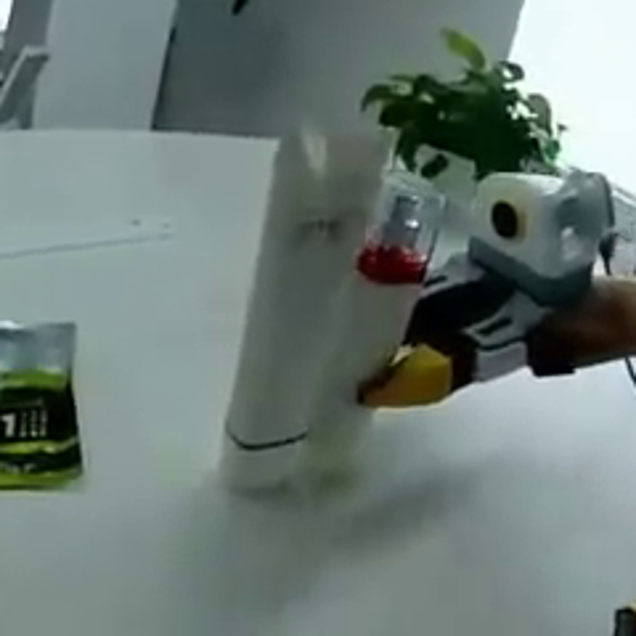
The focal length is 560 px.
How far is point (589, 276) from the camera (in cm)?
31.9
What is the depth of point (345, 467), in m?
0.320
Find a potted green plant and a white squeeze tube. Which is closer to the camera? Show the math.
Potted green plant: at (475, 117), depth ≈ 88.7 cm
White squeeze tube: at (321, 197), depth ≈ 21.2 cm
Depths: 21.2 < 88.7
Closer: white squeeze tube
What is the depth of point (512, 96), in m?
0.907
